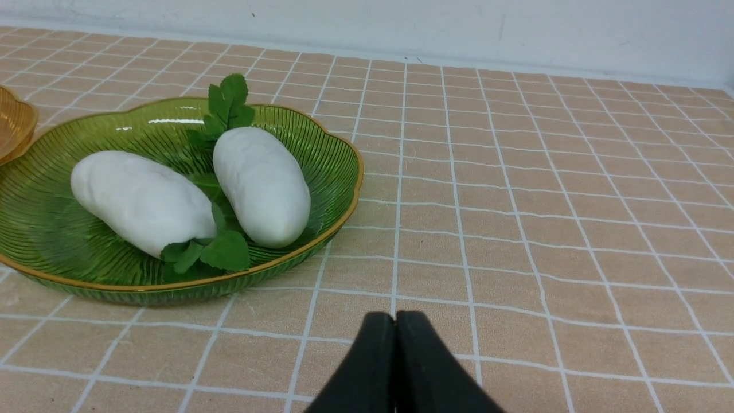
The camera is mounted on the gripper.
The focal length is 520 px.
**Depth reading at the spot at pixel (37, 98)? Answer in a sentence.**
That's 51.7 centimeters.

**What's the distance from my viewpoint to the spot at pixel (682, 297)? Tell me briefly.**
Roughly 35.2 centimeters from the viewpoint.

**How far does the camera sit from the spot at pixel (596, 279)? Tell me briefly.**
Somewhere near 36.0 centimeters.

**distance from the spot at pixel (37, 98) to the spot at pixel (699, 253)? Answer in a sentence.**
It comes to 61.0 centimeters.

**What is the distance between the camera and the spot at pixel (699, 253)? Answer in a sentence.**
It's 39.6 centimeters away.

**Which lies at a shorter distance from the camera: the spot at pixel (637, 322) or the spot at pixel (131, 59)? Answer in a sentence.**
The spot at pixel (637, 322) is nearer.

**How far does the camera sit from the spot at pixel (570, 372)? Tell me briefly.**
28.9 centimeters, roughly.

